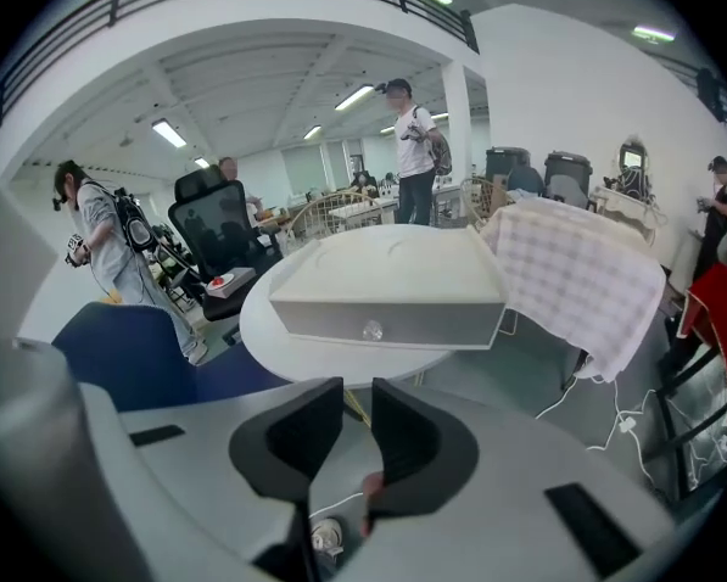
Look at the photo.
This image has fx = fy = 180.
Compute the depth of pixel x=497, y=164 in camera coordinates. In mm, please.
1877 mm from the camera.

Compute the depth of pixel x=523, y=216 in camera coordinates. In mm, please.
506 mm from the camera.

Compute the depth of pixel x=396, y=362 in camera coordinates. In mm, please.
180 mm from the camera.

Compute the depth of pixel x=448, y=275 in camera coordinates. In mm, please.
162 mm from the camera.

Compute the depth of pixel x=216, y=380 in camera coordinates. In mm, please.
458 mm from the camera.

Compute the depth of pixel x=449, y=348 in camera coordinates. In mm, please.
174 mm from the camera.

